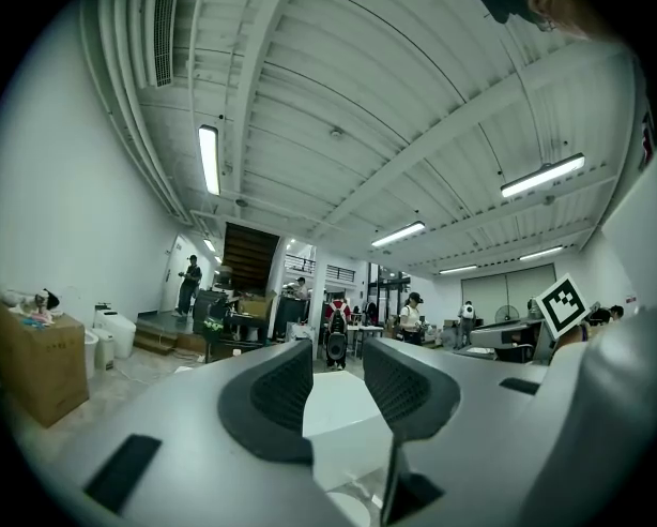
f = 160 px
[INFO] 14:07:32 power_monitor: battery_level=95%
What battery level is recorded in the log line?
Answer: The recorded battery level is 95%.
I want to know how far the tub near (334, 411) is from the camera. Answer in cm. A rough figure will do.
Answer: 77
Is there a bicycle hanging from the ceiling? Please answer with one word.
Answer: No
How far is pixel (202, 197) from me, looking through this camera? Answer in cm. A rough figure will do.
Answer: 262
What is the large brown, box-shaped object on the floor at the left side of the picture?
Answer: A cardboard box
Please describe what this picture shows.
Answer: The picture shows a wide-angle view of a large white workshop-like room with several people, assorted furniture and equipment, ceiling lights, and a gripper in the foreground.
